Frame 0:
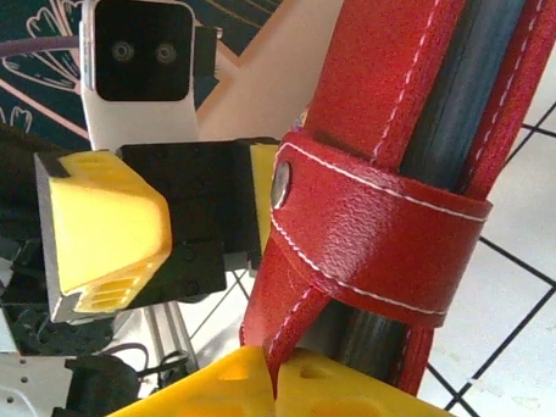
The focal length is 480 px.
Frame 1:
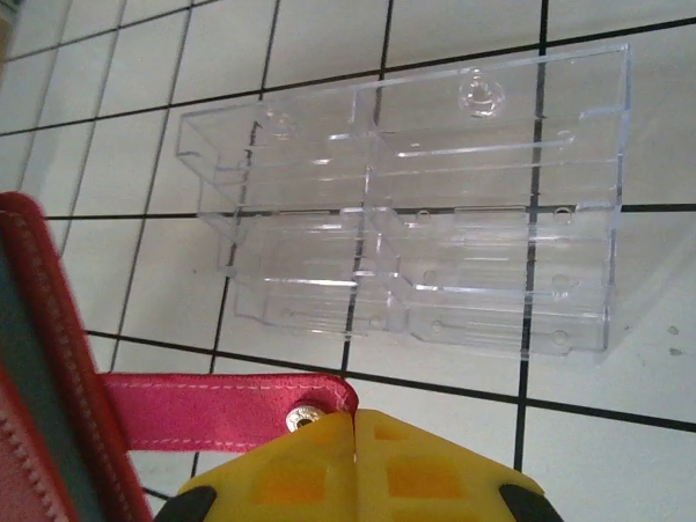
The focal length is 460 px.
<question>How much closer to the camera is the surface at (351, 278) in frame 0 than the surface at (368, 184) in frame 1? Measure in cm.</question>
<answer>21.3 cm</answer>
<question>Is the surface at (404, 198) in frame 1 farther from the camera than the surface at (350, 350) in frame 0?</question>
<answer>Yes</answer>
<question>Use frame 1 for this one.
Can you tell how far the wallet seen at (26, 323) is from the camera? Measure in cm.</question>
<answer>9.2 cm</answer>
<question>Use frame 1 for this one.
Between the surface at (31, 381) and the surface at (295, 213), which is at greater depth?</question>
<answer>The surface at (295, 213)</answer>
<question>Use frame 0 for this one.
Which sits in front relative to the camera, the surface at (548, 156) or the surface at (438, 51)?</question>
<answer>The surface at (438, 51)</answer>
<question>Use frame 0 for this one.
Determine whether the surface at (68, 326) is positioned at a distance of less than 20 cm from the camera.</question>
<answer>No</answer>
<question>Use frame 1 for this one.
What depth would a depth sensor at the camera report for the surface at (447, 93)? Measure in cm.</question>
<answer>28.3 cm</answer>
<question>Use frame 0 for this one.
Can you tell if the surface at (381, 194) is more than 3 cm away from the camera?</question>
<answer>Yes</answer>
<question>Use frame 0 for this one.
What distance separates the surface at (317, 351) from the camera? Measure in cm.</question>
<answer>9.6 cm</answer>
